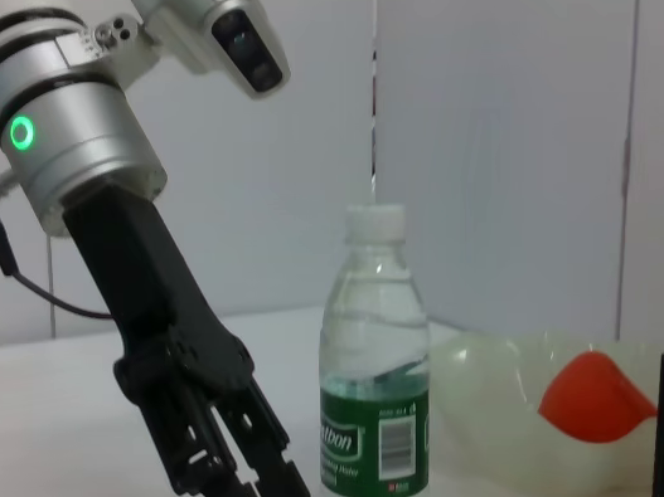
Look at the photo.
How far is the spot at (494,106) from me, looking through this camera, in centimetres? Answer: 79.5 centimetres
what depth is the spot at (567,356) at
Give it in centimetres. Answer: 60.7 centimetres
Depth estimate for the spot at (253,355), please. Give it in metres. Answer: 0.780 metres
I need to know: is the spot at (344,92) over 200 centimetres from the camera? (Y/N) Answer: N
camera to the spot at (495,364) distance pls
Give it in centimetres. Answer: 60.3 centimetres
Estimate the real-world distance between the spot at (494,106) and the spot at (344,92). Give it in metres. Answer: 0.241 metres
